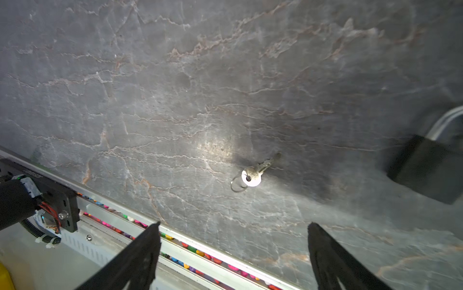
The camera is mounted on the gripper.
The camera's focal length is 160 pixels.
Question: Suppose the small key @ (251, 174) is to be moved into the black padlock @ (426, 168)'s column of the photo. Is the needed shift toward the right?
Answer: yes

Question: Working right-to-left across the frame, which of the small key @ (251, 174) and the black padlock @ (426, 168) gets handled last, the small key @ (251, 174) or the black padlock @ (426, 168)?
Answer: the small key

